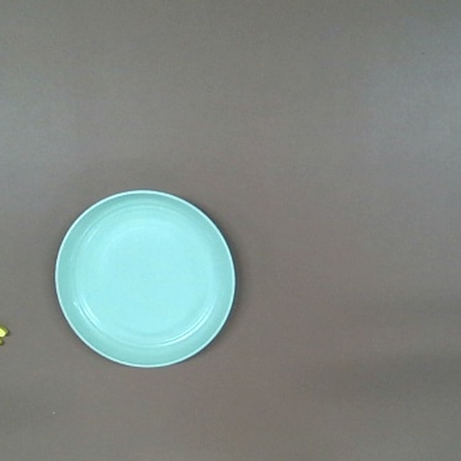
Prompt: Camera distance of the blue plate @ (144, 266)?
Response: 576 mm

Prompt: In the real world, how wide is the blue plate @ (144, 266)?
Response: 199 mm

